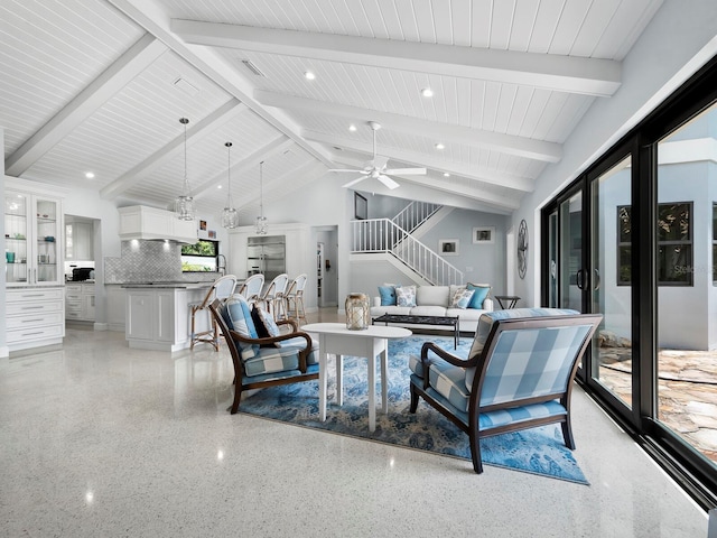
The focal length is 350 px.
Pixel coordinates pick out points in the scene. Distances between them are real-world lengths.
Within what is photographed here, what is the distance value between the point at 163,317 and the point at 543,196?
5662mm

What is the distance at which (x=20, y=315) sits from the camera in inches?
207

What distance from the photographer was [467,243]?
9.08m

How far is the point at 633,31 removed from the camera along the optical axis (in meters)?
2.02

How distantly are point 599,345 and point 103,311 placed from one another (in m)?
8.56

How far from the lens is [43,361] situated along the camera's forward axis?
15.1 ft

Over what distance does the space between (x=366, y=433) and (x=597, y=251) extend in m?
2.61

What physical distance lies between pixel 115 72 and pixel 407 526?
5.52 metres

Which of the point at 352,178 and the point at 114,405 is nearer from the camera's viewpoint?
the point at 114,405

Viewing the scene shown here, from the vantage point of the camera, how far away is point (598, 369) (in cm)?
328

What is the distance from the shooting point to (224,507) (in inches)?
67.6

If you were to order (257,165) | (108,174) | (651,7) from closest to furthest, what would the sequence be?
1. (651,7)
2. (108,174)
3. (257,165)

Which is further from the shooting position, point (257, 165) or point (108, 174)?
point (257, 165)

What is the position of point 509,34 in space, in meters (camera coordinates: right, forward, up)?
(1.01, 2.34, 1.58)

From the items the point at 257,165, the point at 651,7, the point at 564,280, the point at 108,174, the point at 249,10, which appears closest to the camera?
the point at 651,7

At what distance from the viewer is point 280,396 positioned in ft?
10.5

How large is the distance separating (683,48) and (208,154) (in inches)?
282

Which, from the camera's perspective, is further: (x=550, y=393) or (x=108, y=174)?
(x=108, y=174)

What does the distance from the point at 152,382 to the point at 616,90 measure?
4779 millimetres

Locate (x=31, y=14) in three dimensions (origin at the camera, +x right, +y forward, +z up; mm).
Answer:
(-3209, 3422, 2504)

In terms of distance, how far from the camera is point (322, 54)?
3.08 metres

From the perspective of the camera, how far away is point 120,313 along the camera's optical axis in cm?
711

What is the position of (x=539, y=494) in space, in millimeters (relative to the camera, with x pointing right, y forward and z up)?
(931, 1792, -1162)
